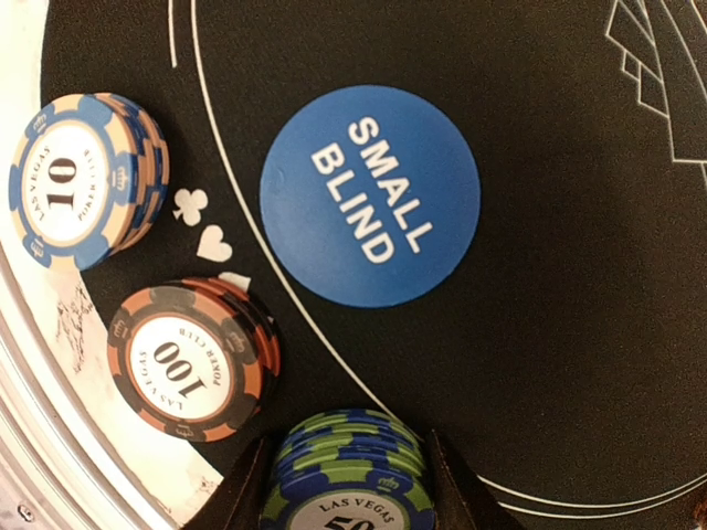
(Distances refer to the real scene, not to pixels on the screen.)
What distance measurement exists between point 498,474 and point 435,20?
0.125m

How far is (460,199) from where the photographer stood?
80 millimetres

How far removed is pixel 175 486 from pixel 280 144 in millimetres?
105

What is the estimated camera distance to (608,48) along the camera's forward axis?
0.253 ft

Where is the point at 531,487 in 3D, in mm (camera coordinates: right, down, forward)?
(59, 71, 96)

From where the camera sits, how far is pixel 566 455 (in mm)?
94

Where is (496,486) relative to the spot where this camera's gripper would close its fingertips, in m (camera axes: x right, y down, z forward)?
(0.045, 0.016, 0.002)

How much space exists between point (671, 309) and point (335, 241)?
106 millimetres

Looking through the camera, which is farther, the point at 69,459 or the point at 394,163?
the point at 69,459

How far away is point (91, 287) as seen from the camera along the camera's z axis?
0.282ft

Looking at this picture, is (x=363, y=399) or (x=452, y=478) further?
(x=363, y=399)

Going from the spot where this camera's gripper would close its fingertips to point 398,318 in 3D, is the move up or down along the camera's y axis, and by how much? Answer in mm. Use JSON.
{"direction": "up", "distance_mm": 39}

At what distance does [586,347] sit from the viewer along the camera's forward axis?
0.089 meters

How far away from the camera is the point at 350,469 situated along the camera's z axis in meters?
0.068

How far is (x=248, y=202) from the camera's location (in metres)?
0.084

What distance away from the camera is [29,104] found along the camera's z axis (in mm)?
80

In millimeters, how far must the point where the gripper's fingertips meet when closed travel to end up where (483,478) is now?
42

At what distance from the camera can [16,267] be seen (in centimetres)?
8.7

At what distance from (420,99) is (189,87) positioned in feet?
0.178

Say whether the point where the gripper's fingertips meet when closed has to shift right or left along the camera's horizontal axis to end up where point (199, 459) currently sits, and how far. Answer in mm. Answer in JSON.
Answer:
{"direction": "left", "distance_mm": 43}

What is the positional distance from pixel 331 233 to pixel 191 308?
0.034 meters

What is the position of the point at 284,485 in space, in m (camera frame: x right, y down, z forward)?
(-0.012, 0.046, 0.068)

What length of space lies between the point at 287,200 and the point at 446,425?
6.9 cm

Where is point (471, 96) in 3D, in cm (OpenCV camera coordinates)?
(3.0, -3.9, 8.0)
